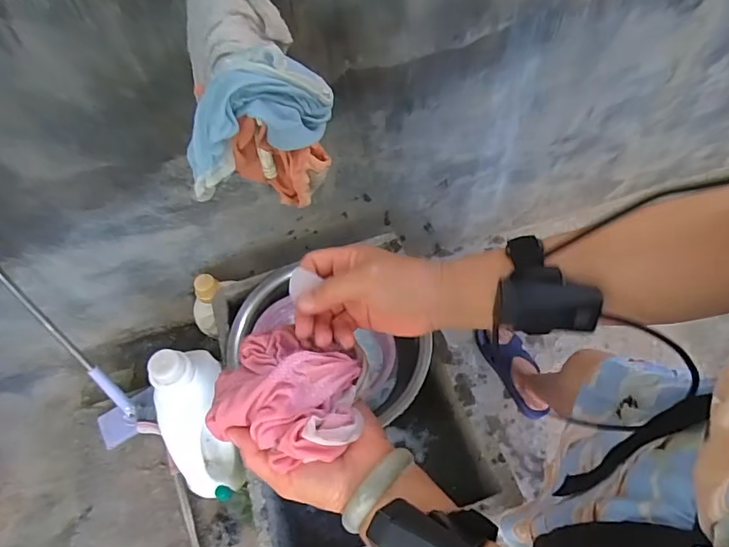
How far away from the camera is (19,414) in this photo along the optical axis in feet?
4.62

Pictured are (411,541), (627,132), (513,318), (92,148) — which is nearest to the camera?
(411,541)

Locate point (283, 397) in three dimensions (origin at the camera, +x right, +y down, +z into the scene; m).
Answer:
(-0.062, 0.095, 0.379)

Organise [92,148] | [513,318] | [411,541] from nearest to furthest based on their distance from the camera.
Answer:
[411,541]
[513,318]
[92,148]

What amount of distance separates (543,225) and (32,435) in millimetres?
1562

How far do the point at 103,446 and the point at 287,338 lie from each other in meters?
0.95

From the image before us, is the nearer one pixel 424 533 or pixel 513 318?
pixel 424 533

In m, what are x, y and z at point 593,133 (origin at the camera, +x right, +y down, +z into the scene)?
(0.610, -0.372, 1.316)

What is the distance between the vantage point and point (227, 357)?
101.1 centimetres

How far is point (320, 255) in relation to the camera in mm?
424

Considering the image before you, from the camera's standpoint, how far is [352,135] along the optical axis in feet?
3.43

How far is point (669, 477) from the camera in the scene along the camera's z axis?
0.34m

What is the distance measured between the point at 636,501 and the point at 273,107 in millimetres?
482

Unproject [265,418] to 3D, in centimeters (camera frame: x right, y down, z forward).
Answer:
(-7.3, 10.7, 36.6)

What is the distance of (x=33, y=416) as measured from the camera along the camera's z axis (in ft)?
4.38

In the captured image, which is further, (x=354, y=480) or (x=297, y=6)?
(x=297, y=6)

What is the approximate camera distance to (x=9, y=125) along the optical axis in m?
0.79

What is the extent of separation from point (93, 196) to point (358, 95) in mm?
547

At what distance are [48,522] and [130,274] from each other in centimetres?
67.7

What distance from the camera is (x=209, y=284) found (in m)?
1.22

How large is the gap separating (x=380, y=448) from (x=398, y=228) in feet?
3.44

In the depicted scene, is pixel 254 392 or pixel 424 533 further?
pixel 254 392

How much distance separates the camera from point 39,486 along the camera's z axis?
1270 millimetres
